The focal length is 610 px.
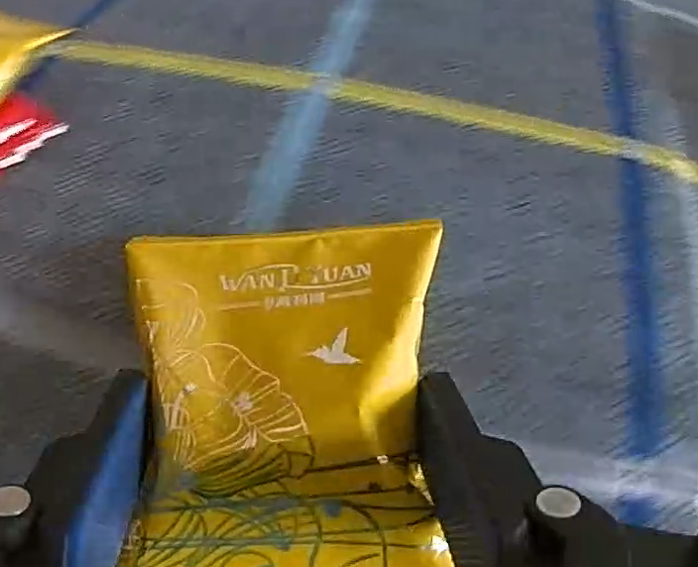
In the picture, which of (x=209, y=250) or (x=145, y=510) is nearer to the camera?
(x=145, y=510)

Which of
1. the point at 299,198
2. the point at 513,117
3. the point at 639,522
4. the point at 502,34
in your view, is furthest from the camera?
the point at 502,34

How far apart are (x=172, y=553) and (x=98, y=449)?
24mm

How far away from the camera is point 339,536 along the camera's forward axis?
0.098 meters

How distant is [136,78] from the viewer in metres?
0.189

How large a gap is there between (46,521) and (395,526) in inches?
2.25

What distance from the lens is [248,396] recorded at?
0.349 feet

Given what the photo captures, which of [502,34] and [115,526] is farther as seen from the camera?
[502,34]

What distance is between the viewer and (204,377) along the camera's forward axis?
0.109 m

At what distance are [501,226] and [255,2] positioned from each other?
0.134m

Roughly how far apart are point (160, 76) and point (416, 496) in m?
0.157

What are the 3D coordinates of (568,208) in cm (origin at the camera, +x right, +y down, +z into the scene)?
(6.3, -2.0, 16.5)

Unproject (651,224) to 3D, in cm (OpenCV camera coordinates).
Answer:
(8.9, -1.5, 16.3)

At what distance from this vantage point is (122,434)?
92mm

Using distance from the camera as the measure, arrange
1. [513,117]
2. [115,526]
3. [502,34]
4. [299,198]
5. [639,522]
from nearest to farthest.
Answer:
[115,526], [639,522], [299,198], [513,117], [502,34]

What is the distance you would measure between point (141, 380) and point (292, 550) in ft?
0.136

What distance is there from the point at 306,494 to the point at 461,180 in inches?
4.01

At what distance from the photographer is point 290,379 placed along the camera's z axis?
109mm

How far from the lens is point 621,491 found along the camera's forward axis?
120mm

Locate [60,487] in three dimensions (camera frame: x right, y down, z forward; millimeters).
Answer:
(-39, 30, 76)

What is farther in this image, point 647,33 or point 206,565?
point 647,33

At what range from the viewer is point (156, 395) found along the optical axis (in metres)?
0.109

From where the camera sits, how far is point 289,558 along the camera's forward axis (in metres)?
0.095
